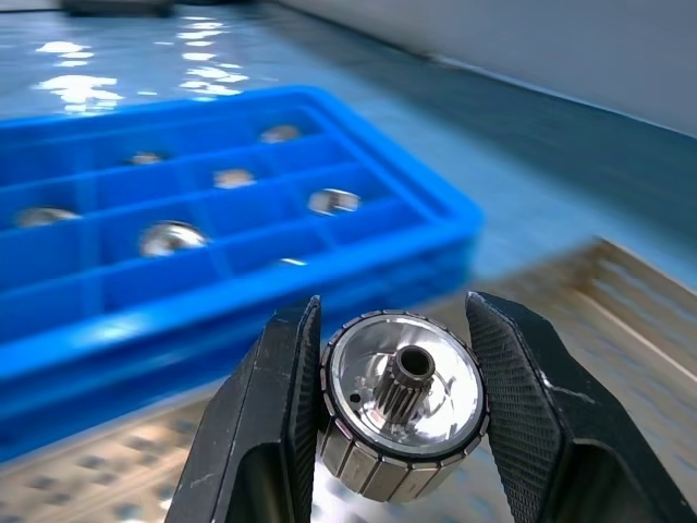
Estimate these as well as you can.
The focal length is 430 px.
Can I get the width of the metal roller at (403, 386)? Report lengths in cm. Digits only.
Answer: 3
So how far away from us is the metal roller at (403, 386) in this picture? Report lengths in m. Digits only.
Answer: 0.08
